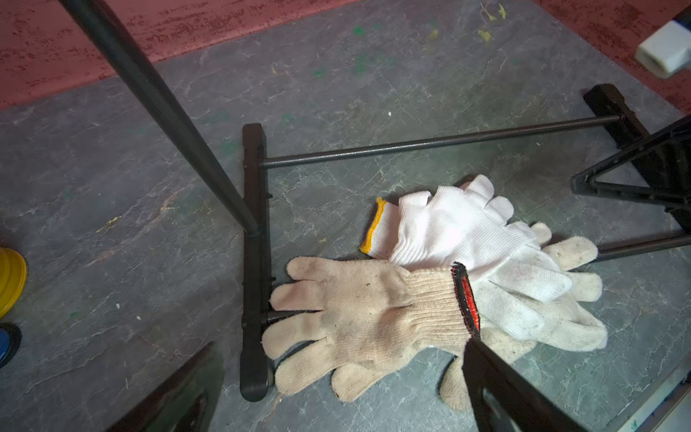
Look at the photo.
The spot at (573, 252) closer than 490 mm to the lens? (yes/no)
yes

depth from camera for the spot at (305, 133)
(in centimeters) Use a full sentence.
From where the picture was taken, the spot at (305, 133) is about 37.3 cm away.

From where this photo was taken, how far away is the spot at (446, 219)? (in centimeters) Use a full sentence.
Seen from the camera, the spot at (446, 219) lies at a depth of 27.3 cm.

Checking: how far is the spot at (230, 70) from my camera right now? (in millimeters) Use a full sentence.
Measured from the camera, the spot at (230, 70) is 423 mm away.

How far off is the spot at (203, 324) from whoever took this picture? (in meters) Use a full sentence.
The distance between the lens and the spot at (203, 324) is 0.267 m.

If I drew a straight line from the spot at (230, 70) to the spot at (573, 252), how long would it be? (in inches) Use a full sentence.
A straight line from the spot at (230, 70) to the spot at (573, 252) would be 22.0 in long.

